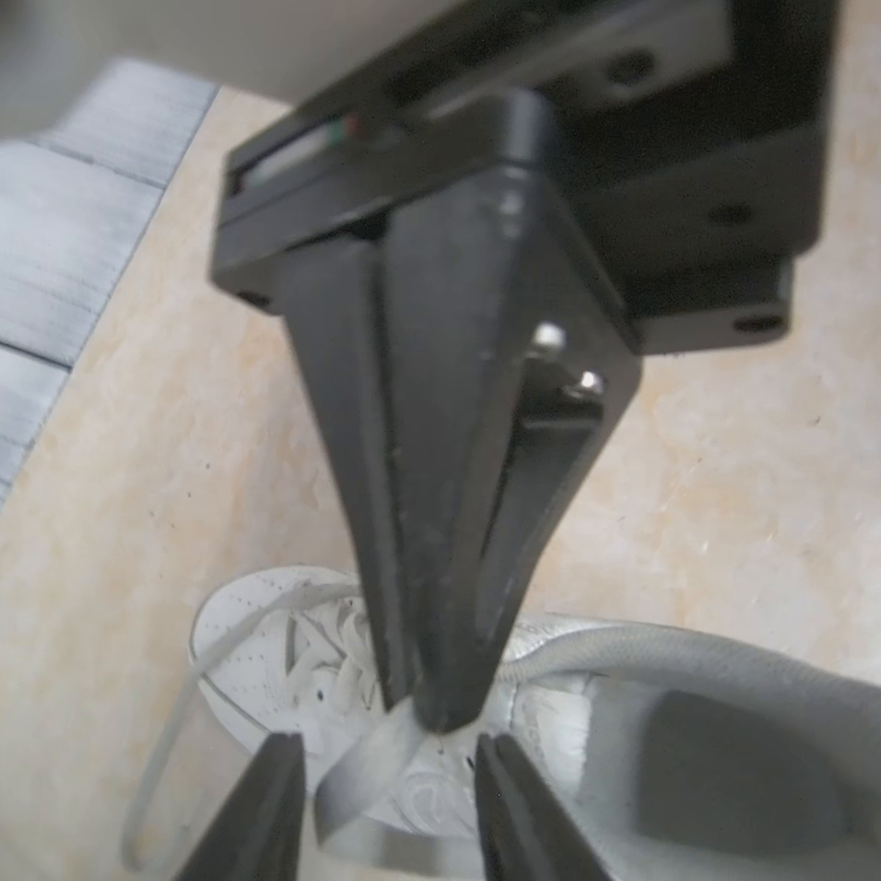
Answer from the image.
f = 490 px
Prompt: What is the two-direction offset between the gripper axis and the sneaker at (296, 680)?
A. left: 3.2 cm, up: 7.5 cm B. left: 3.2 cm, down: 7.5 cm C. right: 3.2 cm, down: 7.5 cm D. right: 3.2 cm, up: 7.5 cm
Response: B.

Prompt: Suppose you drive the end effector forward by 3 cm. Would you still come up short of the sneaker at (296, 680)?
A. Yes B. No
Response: A.

